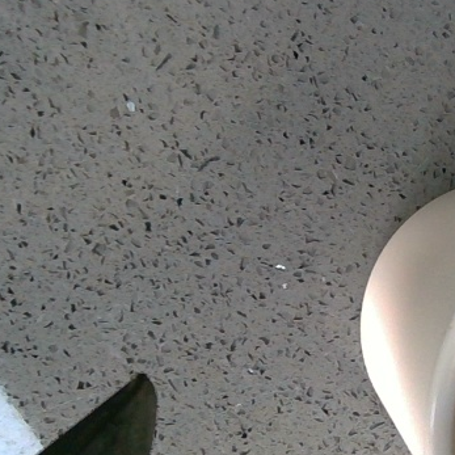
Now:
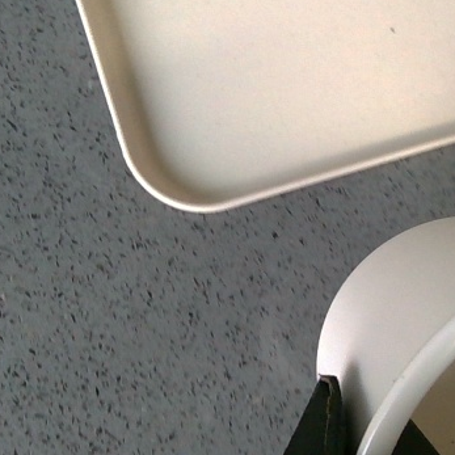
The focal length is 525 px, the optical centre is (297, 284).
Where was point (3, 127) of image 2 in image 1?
out of view
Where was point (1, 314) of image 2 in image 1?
out of view
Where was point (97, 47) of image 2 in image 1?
out of view
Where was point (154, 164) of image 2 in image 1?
out of view
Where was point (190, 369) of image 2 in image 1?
out of view
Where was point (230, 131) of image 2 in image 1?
out of view
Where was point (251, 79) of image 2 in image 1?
out of view
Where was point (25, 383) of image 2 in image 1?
out of view
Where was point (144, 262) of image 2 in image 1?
out of view
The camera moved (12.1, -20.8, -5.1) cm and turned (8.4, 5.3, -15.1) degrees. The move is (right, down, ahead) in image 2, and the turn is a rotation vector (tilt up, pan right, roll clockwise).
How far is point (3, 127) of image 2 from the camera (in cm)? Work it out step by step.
Match in image 1: out of view, so can't triangulate
Estimated depth ≈ 21.9 cm
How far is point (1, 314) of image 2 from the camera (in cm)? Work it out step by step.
Match in image 1: out of view, so can't triangulate
Estimated depth ≈ 21.5 cm
